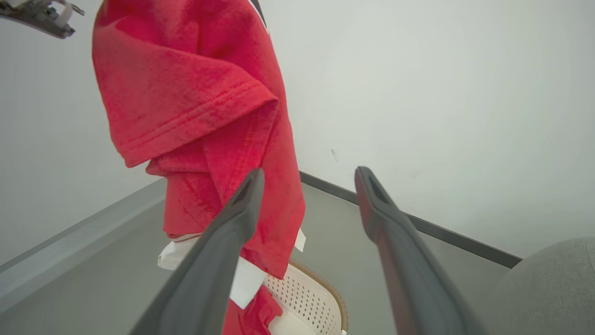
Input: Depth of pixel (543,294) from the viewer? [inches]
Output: I'd estimate 11.3 inches.
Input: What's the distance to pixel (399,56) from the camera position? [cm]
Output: Maybe 55.4 centimeters.
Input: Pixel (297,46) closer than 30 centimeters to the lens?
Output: No
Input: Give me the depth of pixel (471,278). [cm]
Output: That's 62.2 centimeters.
